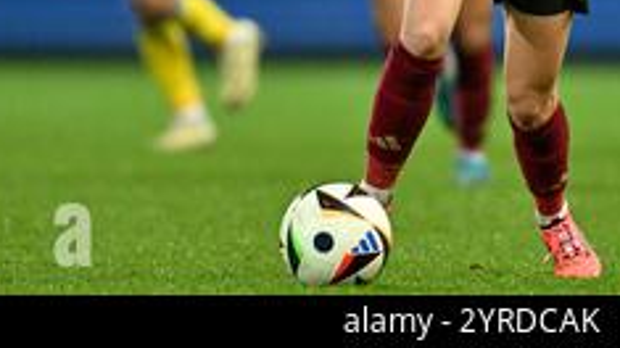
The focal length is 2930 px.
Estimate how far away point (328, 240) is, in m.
7.930
